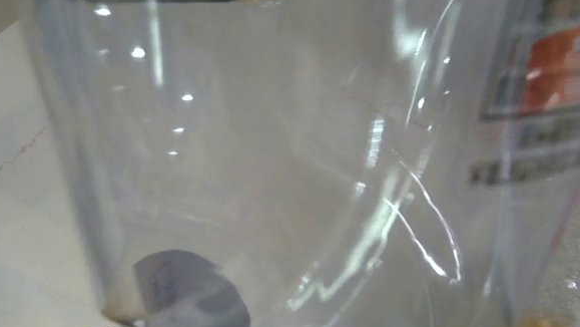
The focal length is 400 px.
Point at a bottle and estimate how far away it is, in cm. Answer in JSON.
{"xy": [269, 224], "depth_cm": 26.4}
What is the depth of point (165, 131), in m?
0.327
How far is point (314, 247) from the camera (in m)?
0.250
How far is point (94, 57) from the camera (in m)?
0.391
